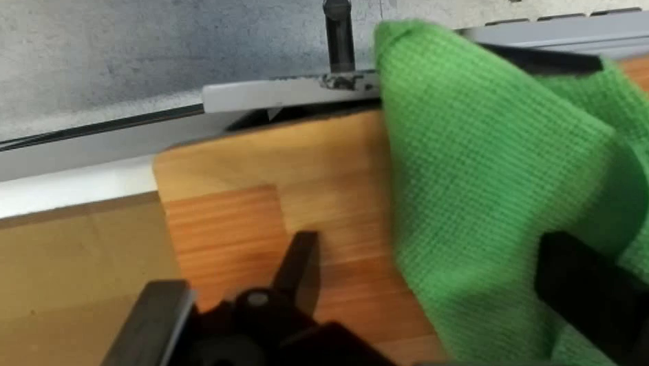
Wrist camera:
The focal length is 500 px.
**What's the distance between the point at (449, 150) and the towel at (484, 154)? Answer in a sentence.**
My estimate is 0.010 m.

**Less than 0.3 m from the camera: is that where the towel at (484, 154) is? Reply YES or NO.**
YES

**Tell me the distance from the camera to the point at (308, 136). Tell me briefly.**
Estimated at 0.149 m.

**Less than 0.2 m between the lens and the point at (601, 141)? Reply YES or NO.**
YES

**For this image, determine the depth of the point at (548, 154). Tell me briefly.**
Somewhere near 0.136 m.

**Estimate depth: the point at (449, 150). Tell me briefly.**
About 0.135 m from the camera.

**The point at (45, 19) is how far from the camera? Answer in a sentence.**
I'd say 0.708 m.

